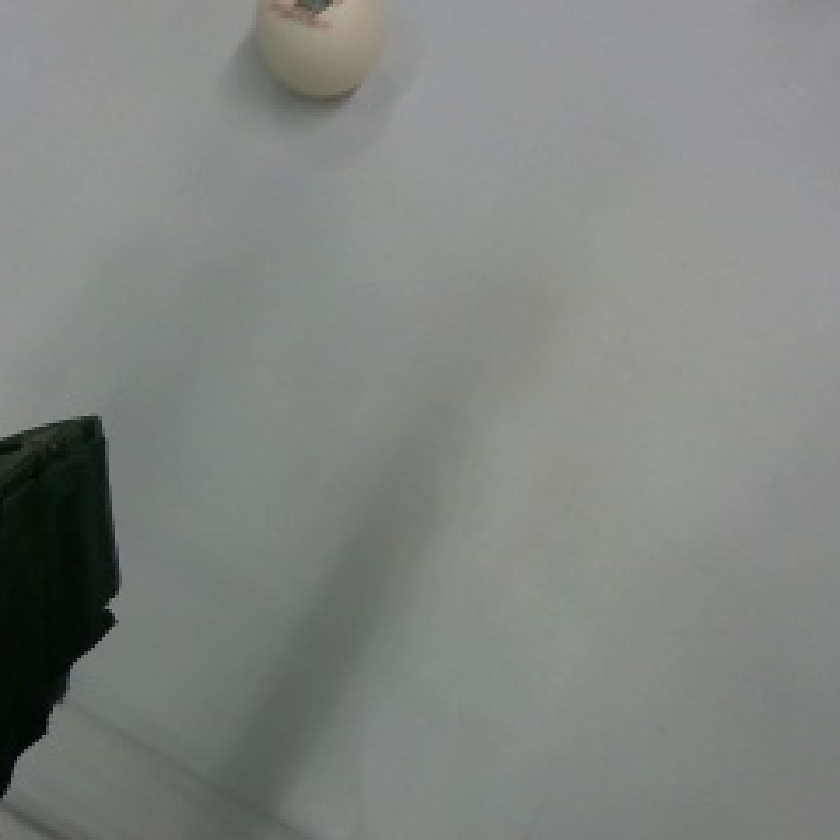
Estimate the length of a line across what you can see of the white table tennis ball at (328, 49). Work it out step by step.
Physical size: about 3.6 cm
Opposite edges: (260, 49), (379, 49)
Apparent size = 379 - 260 = 119 px
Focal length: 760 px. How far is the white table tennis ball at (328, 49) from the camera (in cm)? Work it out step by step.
Depth = focal length * physical size / apparent size = 760 * 3.6 / 119 = 23.0 cm
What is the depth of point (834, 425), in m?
0.24
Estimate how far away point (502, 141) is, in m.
0.26
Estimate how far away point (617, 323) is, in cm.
24.7
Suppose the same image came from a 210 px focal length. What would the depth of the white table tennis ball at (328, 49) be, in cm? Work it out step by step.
Depth = focal length * physical size / apparent size = 210 * 3.6 / 119 = 6.4 cm
